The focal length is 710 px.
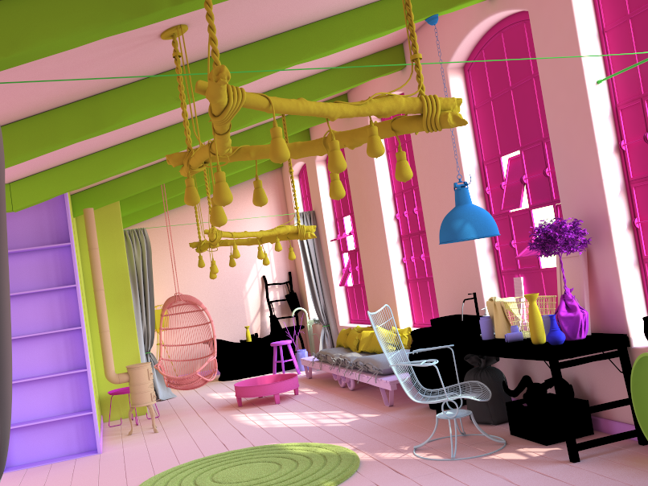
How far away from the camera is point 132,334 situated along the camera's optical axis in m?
10.1

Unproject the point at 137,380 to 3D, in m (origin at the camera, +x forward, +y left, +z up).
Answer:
(8.58, 2.26, -1.67)

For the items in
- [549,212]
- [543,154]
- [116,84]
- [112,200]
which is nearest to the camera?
[116,84]

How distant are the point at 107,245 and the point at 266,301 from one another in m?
4.52

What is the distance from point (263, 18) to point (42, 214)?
4146 millimetres

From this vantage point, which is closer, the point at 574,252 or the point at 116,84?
the point at 116,84

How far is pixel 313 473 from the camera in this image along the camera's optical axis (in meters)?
5.62

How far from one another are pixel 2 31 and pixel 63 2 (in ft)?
1.02

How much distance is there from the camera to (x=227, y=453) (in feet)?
22.0

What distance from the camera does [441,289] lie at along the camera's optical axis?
8.25 metres

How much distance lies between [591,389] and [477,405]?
1.09m

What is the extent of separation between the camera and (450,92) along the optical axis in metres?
7.48

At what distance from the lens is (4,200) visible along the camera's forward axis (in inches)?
137

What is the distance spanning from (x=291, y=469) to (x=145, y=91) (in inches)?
127

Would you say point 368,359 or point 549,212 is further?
point 549,212

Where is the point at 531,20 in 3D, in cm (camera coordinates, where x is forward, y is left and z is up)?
(603, -174, 187)

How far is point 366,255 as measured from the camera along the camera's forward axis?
10.4 m

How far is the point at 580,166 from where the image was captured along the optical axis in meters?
5.68

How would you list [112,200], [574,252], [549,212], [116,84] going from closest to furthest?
[116,84] → [574,252] → [112,200] → [549,212]

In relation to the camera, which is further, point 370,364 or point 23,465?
point 370,364

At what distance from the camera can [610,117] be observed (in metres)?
5.54

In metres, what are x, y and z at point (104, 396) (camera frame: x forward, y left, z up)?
(9.88, 3.07, -2.14)

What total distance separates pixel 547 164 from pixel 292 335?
23.8 ft
